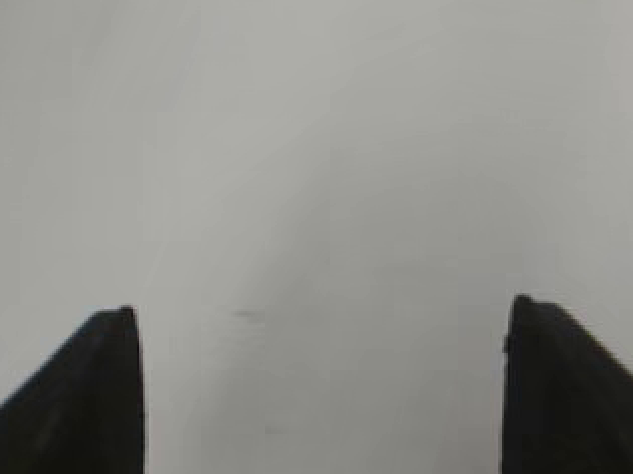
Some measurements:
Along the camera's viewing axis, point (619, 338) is thirty centimetres out.
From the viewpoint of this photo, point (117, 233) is thirty centimetres away.
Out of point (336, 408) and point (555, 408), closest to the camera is point (555, 408).
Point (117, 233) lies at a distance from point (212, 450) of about seven centimetres.
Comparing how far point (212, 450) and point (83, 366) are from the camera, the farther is point (212, 450).
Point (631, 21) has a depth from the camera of thirty-five centimetres.
